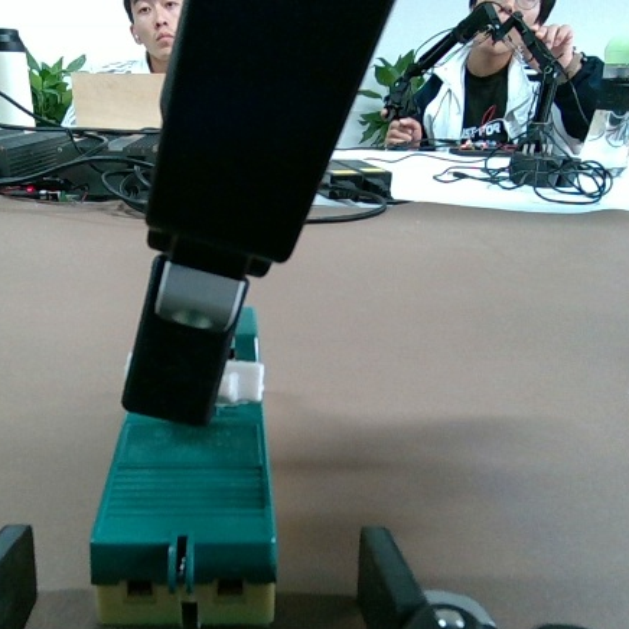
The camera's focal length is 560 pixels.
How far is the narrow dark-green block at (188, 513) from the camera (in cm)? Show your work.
Real span ≈ 4.3 cm
Opposite edges: (98, 516), (273, 512)
Span in the image = √((273 - 98)² + (516 - 512)²) = 175 px
Distance = focal length × real span / span in the image = 560 × 4.3 / 175 = 13.8 cm
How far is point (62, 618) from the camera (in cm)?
14.4
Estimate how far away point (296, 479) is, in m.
0.196
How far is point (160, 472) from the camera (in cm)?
15.1
